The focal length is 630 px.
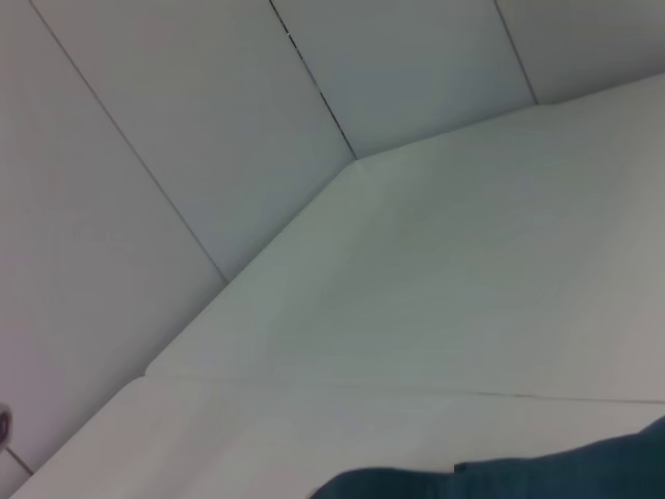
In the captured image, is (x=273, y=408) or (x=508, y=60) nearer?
(x=273, y=408)

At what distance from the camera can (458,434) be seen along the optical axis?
464mm

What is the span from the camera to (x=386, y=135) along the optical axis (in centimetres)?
116.0

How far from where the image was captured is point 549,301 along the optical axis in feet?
1.773

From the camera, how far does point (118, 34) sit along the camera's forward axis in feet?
3.037

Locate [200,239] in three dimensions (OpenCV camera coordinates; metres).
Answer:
(-0.221, -0.020, 1.009)

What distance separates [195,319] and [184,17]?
475mm

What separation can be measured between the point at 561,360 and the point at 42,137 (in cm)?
71.3

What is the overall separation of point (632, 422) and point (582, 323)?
0.113 metres

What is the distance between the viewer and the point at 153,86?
0.961m

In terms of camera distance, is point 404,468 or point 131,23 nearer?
point 404,468

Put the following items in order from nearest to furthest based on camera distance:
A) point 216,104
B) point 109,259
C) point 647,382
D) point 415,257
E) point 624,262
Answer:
point 647,382, point 624,262, point 415,257, point 109,259, point 216,104

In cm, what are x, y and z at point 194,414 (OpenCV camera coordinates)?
(-16.0, 18.1, 70.5)

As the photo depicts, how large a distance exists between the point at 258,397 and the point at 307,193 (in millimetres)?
567

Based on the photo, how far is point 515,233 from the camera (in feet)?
2.196

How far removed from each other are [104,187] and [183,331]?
0.237 meters

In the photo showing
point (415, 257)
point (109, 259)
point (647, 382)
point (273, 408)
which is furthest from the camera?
point (109, 259)

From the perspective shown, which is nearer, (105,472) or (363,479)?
(363,479)

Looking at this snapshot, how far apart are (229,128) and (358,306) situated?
1.570 feet

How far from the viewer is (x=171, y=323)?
0.967m

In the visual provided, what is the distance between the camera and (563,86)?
916mm

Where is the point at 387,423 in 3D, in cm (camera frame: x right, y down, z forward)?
(4.0, 14.0, 51.5)

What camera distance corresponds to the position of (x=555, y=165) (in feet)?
2.487
